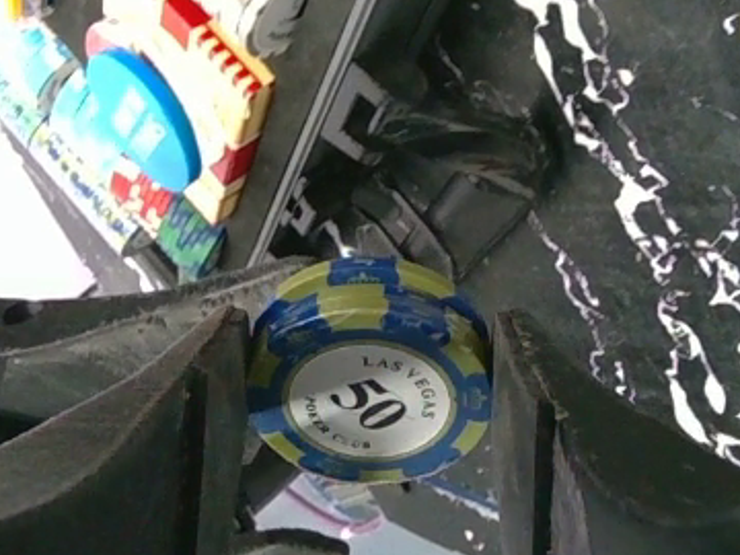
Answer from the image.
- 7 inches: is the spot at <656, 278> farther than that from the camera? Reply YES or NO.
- YES
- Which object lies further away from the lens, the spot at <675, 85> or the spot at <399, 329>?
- The spot at <675, 85> is further away.
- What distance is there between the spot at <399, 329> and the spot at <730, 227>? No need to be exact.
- Approximately 5 inches.
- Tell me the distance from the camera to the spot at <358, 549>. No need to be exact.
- About 26 inches from the camera.
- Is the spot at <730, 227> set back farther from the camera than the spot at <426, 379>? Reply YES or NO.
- YES
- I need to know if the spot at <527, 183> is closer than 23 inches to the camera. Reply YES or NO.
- YES
